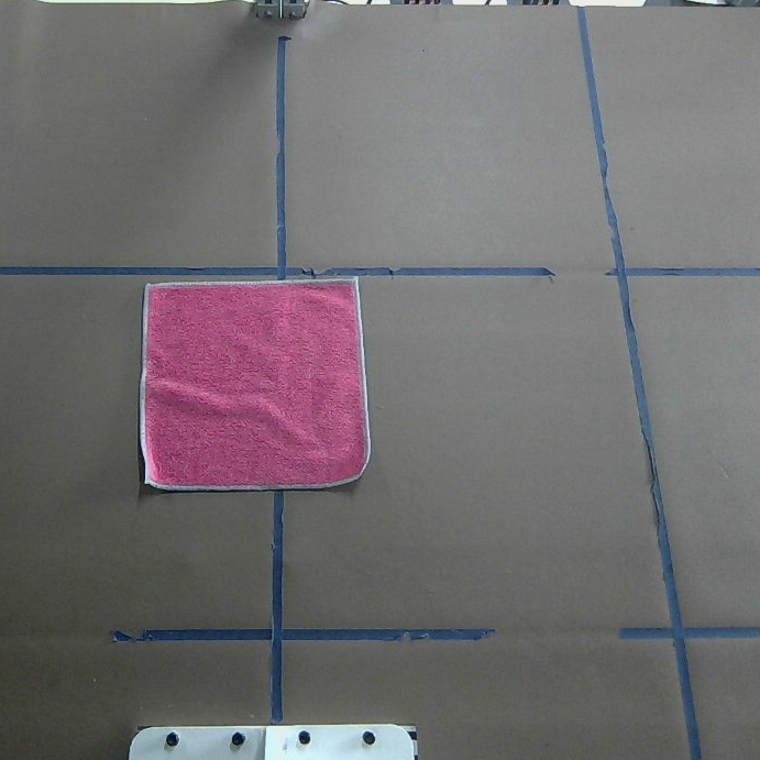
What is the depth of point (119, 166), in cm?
94.5
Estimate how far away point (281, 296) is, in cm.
88.2
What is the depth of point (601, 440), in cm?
82.9
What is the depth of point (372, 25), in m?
1.028
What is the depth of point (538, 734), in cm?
72.9
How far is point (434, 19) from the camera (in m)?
1.033
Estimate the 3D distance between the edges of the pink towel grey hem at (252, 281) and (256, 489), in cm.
24.1
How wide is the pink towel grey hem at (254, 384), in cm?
24.8
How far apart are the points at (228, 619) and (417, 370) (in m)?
0.332
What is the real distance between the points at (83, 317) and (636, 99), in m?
0.745
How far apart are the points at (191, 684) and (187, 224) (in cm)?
50.9
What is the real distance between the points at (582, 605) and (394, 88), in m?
0.655
